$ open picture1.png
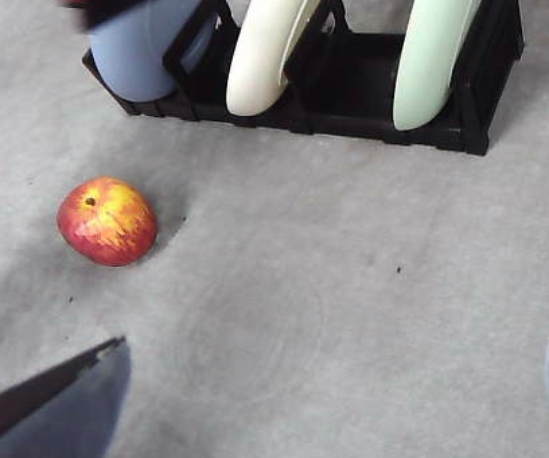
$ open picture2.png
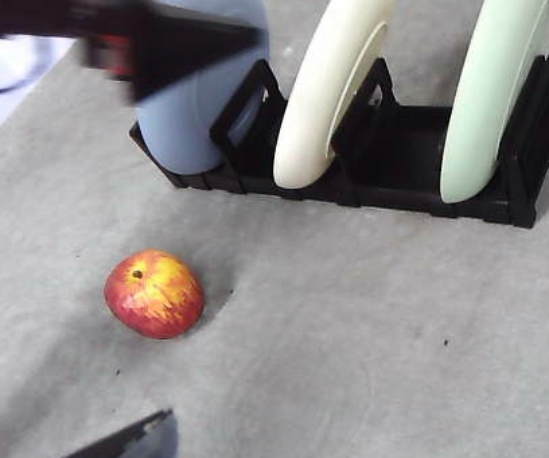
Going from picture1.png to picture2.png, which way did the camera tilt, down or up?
up

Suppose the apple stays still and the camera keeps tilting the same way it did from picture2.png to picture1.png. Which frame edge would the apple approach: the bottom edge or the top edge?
the top edge

